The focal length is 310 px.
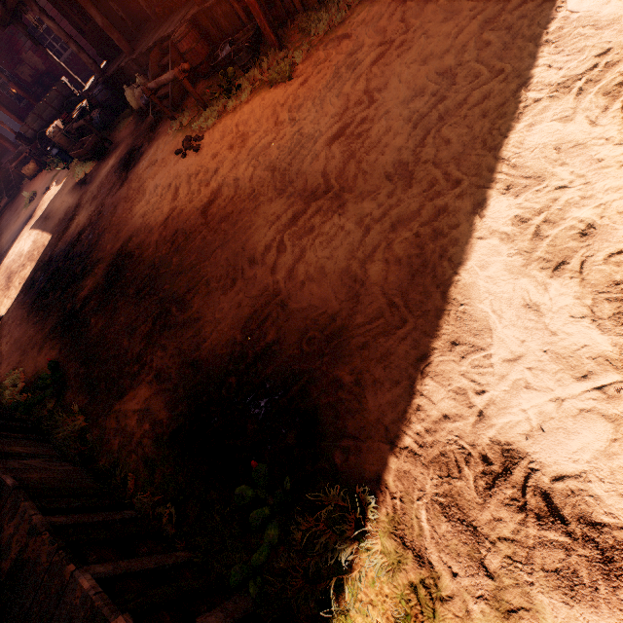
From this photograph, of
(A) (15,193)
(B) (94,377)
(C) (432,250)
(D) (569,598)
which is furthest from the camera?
(A) (15,193)

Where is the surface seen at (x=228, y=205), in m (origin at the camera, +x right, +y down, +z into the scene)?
(-1.25, -1.59, 4.69)

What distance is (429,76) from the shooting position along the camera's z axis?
3.62 meters

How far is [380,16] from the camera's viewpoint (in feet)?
16.0

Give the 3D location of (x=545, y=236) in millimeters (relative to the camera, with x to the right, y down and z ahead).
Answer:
(1672, -539, 2225)

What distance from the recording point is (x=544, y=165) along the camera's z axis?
2436mm

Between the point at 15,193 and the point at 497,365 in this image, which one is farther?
the point at 15,193

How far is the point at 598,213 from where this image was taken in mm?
2092

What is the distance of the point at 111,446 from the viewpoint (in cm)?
365

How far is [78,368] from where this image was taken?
4879mm

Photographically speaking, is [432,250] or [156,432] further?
[156,432]

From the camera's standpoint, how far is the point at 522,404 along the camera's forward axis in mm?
1860

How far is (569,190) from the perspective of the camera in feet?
7.47

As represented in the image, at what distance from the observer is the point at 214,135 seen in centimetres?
620

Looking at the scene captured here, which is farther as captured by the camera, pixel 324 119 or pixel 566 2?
pixel 324 119

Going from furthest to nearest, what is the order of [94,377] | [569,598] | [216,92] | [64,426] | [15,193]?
[15,193] → [216,92] → [94,377] → [64,426] → [569,598]

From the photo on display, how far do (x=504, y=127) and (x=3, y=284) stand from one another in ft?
43.6

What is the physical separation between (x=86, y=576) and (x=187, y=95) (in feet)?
33.2

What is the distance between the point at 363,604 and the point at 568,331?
2.04 m

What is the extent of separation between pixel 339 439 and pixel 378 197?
2.35 m

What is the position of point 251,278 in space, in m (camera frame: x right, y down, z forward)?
(-0.71, -0.38, 3.68)

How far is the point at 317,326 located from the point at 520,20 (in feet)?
12.6

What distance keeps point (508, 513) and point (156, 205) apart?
6.82 metres
